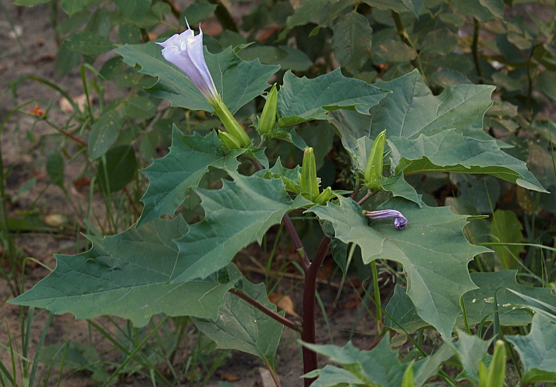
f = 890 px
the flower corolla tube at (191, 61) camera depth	0.534 m
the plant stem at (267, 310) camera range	0.551 m
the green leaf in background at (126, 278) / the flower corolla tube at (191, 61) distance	0.137 m
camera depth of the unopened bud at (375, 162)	0.518 m
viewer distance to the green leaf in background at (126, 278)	0.543 m
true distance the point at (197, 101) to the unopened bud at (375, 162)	0.123 m
